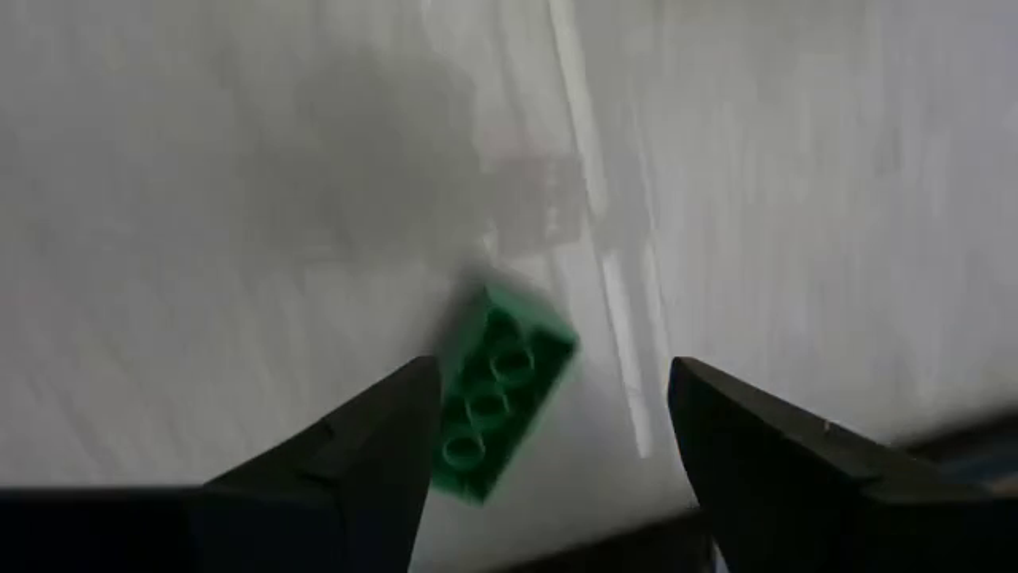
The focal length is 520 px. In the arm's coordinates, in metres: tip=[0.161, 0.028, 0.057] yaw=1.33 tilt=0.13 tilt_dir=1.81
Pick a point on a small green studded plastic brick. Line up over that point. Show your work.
Small green studded plastic brick: pixel (503, 358)
Where the gripper would land: (517, 284)
Error right in the image ≈ -0.007 m
Error up in the image ≈ -0.019 m
Image right, in the arm's axes = (cos(yaw), sin(yaw)) = (cos(1.33), sin(1.33)) = (0.238, 0.971)
Image up, in the arm's axes = (-sin(yaw), cos(yaw)) = (-0.971, 0.238)
Move = error right × image right + error up × image up = -0.007 × (0.238, 0.971) + (-0.019) × (-0.971, 0.238) = (0.017, -0.011) m
Target = tip + move = (0.161, 0.028) + (0.017, -0.011) = (0.178, 0.017) m
Distance to move = √(0.017² + (-0.011)²) = 0.02025 m
Lined up already (within 0.02 m)? 0.02025 ≥ 0.02, so no
